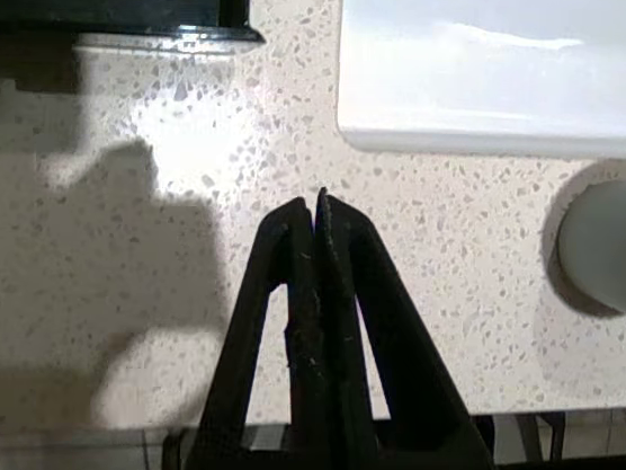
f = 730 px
please estimate depth for the spot at x=153, y=76
(Unit: centimetres) Approximately 30.8 centimeters.
i need the depth for the spot at x=618, y=35
(Unit: centimetres) Maybe 51.5 centimeters.
Distance, the spot at x=462, y=27 to the spot at x=114, y=36? (Unit: centimetres) Approximately 29.2 centimeters.
What is the direct line distance between the spot at x=618, y=35 and the spot at x=374, y=205? (Unit: centimetres) The distance is about 27.4 centimeters.
